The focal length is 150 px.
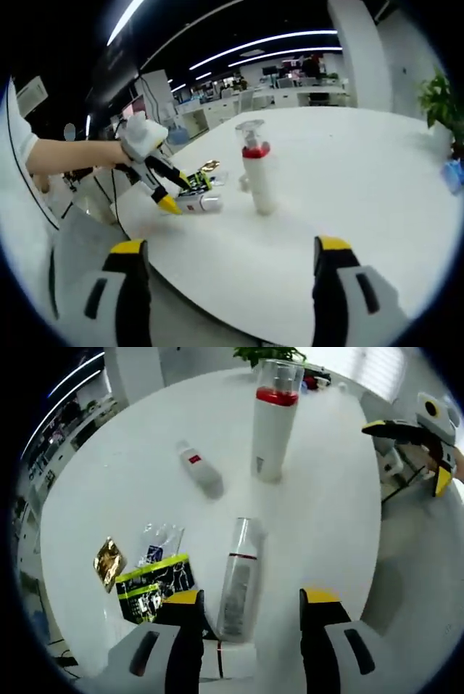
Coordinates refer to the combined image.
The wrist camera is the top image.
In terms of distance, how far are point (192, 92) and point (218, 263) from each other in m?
5.73

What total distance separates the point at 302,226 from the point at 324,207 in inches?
2.35

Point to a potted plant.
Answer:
(439, 108)

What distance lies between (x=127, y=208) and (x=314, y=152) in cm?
63.2

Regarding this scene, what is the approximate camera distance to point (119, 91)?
0.53 meters

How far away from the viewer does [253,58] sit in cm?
442.4

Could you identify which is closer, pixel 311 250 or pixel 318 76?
pixel 311 250

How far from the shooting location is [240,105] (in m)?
1.88

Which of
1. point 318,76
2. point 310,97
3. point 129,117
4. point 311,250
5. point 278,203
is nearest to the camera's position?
point 311,250

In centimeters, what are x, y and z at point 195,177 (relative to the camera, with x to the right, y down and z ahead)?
(-11.1, 1.2, 47.0)

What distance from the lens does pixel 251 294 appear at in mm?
154

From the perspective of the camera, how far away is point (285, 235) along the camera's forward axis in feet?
0.73

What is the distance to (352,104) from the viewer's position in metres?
1.84

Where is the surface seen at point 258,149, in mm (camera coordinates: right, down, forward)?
(40, -34, 217)

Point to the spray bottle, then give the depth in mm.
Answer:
[257,177], 235 mm

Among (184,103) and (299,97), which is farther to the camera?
(184,103)

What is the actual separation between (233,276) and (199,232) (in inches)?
4.69

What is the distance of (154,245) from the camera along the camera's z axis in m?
0.27

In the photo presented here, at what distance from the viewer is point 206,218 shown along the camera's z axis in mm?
308
